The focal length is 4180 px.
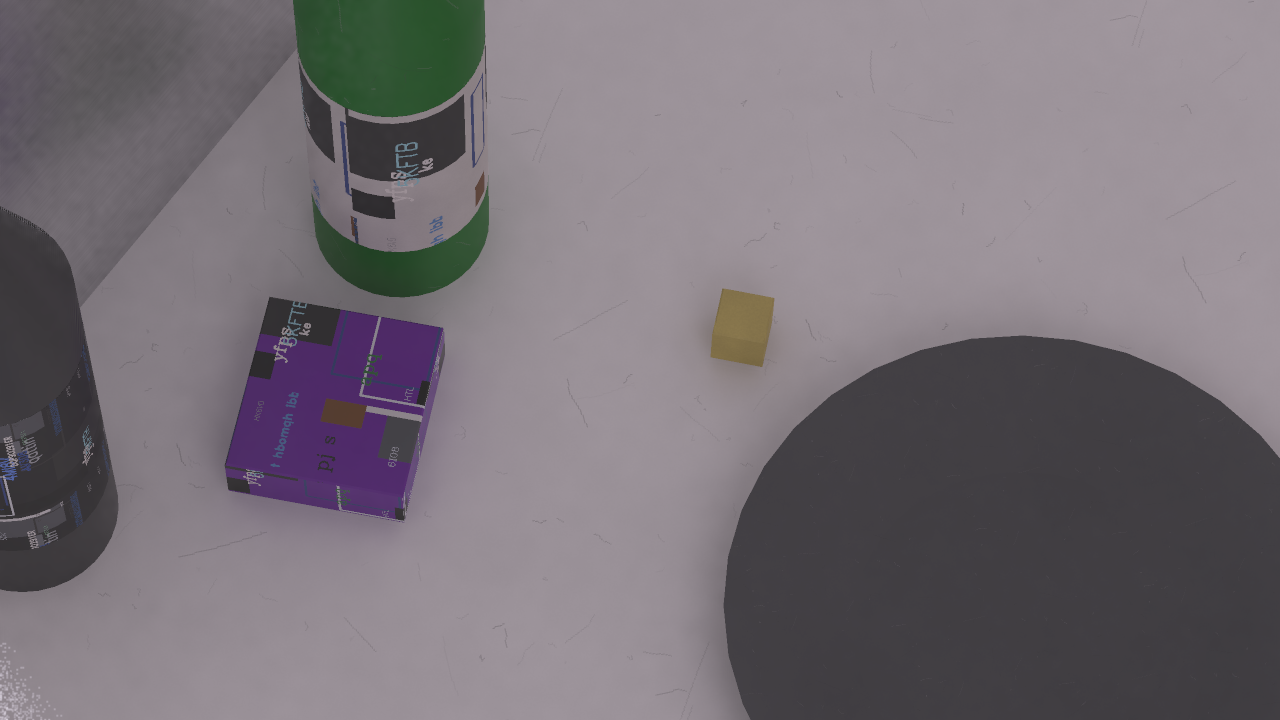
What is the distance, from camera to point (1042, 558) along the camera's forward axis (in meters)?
1.746

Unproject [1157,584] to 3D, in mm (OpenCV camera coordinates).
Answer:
(215, 93, 1742)

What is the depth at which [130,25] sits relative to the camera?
1.686m

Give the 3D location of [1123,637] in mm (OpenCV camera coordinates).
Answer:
(200, 115, 1730)

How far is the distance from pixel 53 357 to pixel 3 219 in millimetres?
64

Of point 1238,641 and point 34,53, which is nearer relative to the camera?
point 34,53

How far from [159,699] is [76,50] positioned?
269 mm

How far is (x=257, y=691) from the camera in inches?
67.52

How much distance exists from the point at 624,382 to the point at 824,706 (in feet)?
0.572

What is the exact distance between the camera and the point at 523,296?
1804 millimetres

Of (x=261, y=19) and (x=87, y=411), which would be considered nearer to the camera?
(x=87, y=411)

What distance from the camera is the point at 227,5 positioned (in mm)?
1764

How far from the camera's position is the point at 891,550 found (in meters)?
1.746

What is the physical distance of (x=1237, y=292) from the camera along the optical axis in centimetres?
181.2

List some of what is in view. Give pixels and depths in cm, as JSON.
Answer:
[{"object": "box", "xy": [335, 409], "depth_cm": 174.8}]

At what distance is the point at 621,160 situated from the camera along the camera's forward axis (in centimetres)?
183.6

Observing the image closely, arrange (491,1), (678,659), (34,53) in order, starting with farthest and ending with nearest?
(491,1)
(678,659)
(34,53)

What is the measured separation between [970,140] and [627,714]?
1.030 ft
